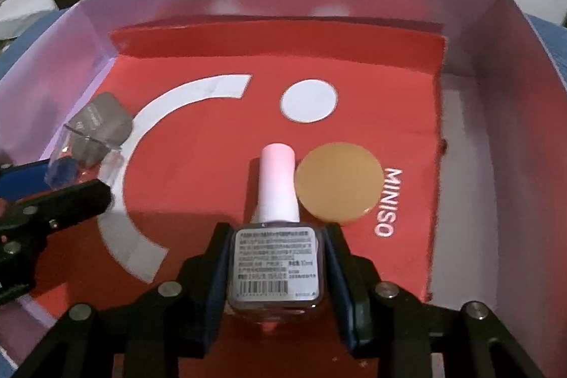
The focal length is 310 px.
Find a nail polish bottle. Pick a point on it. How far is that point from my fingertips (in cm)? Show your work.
Where the fingertips would meet: at (279, 239), depth ≈ 12.9 cm
Nail polish bottle: at (275, 260), depth ≈ 10.0 cm
Ahead = object depth - fingertip depth = 10.0 - 12.9 = -2.9 cm
Right of the fingertips ≈ -0.2 cm
Down from the fingertips ≈ 0.0 cm
Total distance = √(ahead² + right² + down²) = √((-2.9)² + (-0.2)² + 0.0²) = 2.9 cm
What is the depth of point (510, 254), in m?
0.099
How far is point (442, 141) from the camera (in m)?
0.143
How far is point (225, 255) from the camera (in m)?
0.101
